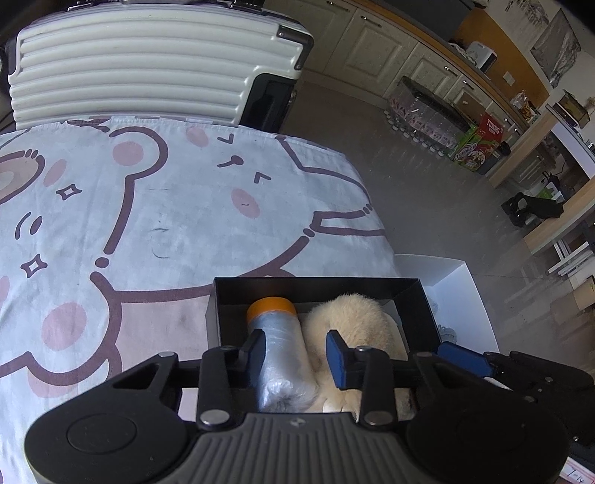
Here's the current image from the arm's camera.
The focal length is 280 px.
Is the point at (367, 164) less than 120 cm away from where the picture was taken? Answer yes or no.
yes
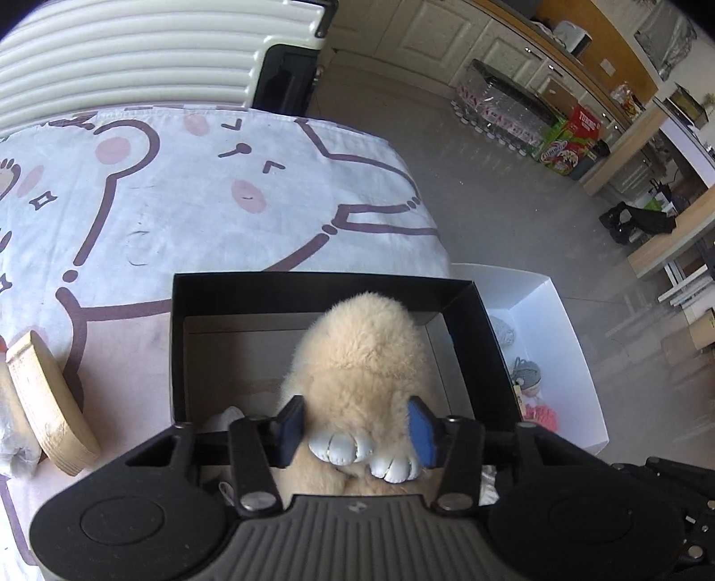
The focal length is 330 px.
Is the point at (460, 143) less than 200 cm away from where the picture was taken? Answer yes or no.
yes
